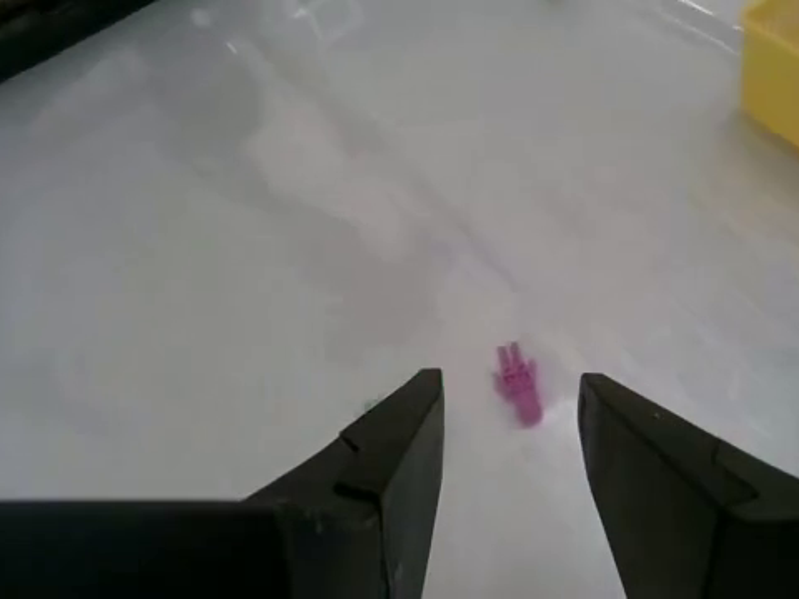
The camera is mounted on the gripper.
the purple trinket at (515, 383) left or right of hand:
right
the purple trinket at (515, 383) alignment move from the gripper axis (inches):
right: 0.5, then down: 2.6
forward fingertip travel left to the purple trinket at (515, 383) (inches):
4.8
